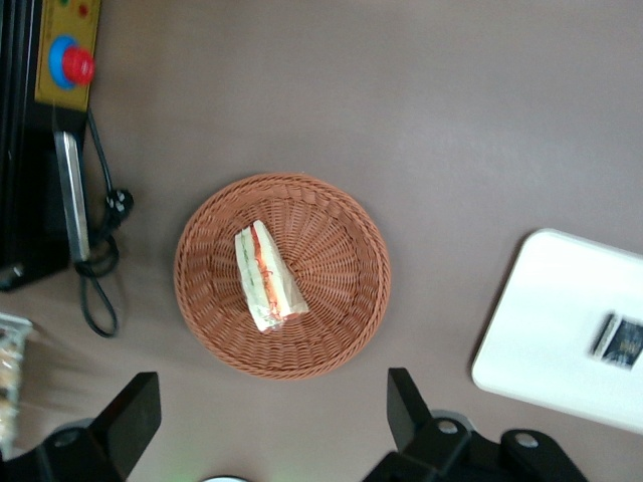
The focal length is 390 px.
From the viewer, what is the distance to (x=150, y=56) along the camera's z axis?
1.691ft

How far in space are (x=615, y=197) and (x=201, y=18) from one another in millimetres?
624

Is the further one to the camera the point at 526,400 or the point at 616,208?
the point at 526,400

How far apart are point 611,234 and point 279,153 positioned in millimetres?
497

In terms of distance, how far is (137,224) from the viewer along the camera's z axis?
0.565 metres

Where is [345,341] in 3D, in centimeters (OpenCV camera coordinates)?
(3.0, 13.8, 56.1)

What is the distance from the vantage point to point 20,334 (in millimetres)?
576

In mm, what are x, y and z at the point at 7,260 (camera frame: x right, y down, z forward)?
(-360, 16, 440)

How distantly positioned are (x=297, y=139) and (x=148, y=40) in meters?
0.234

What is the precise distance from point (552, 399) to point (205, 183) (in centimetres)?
63.9

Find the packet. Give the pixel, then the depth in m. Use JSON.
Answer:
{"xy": [617, 338], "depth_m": 0.580}

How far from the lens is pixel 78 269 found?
1.841ft

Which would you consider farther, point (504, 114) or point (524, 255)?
point (524, 255)

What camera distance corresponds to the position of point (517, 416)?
24.96 inches

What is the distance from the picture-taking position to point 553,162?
54.6cm

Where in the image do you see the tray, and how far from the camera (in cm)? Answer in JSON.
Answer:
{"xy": [567, 342], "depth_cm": 60.5}

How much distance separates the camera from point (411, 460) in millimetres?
85

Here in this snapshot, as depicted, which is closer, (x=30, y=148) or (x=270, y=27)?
(x=30, y=148)

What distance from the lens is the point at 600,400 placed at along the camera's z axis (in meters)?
0.627

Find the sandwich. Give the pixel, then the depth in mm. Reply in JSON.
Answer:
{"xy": [265, 277], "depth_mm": 488}
